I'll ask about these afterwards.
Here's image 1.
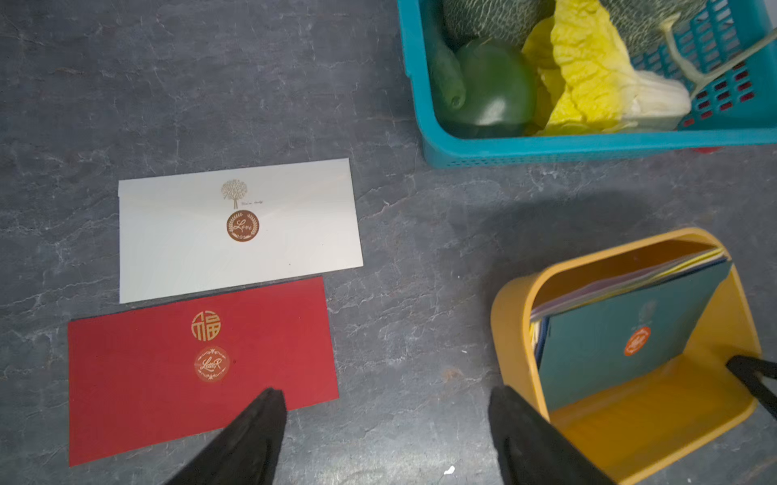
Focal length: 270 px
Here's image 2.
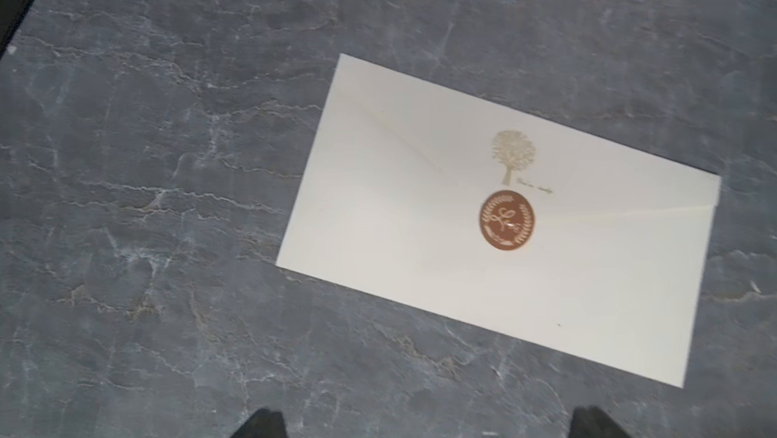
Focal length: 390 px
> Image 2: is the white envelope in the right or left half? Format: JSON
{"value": "right"}
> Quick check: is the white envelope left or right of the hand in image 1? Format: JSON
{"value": "left"}
